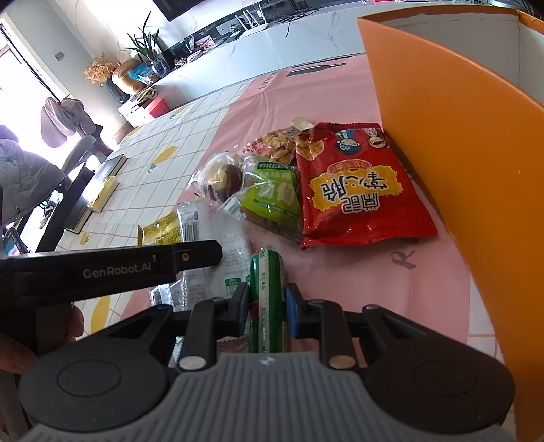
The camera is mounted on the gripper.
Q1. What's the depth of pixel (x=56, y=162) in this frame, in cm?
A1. About 135.9 cm from the camera.

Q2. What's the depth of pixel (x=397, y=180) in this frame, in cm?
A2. About 15.5 cm from the camera.

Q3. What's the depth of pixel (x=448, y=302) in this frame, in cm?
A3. About 11.8 cm from the camera.

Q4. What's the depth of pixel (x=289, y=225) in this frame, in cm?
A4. About 16.3 cm from the camera.

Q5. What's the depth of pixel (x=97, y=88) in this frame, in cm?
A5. About 182.2 cm from the camera.

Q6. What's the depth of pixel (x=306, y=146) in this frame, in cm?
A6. About 18.9 cm from the camera.

